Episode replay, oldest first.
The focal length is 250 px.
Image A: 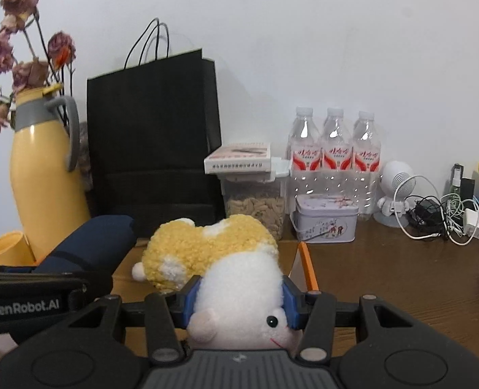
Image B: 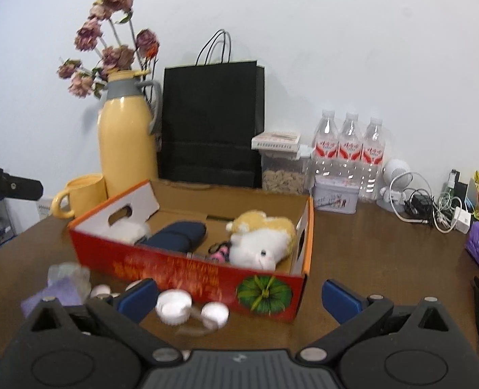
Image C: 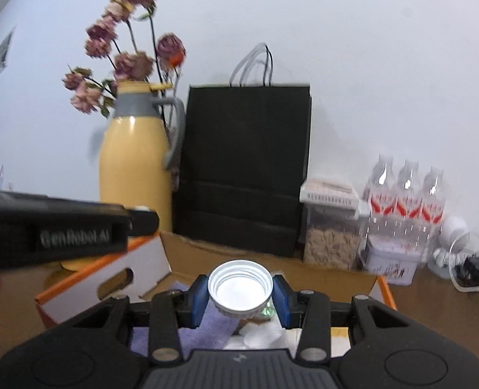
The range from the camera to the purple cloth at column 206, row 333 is 0.207 m.
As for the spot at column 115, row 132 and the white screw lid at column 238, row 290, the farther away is the spot at column 115, row 132.
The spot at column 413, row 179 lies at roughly 0.440 m from the camera.
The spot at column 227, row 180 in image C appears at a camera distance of 0.488 m.
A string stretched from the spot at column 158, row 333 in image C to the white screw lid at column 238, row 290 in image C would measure 0.073 m.
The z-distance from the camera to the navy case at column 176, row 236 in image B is 0.352 m.
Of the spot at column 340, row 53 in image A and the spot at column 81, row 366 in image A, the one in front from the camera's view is the spot at column 81, row 366 in image A.
